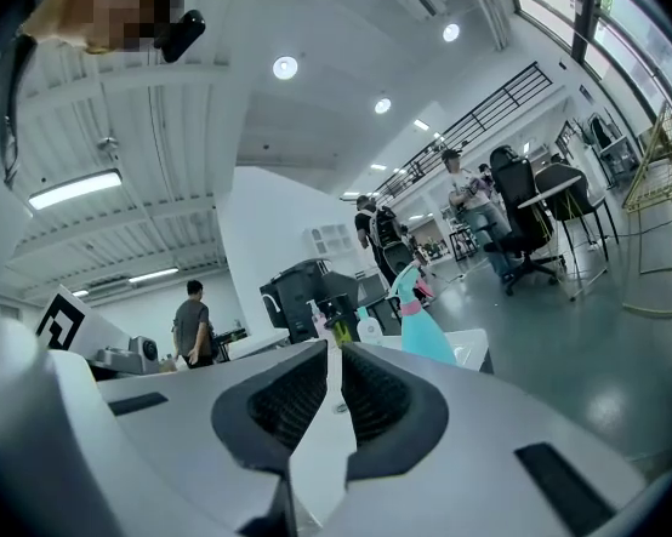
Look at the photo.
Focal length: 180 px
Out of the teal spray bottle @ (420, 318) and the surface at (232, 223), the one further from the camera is the surface at (232, 223).
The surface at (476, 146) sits 3.5 m from the camera.
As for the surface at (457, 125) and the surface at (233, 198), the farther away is the surface at (457, 125).
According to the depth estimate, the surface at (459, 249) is 4.3 m from the camera.
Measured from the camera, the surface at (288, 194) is 3.4 m away.
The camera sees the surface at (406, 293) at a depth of 0.3 m.
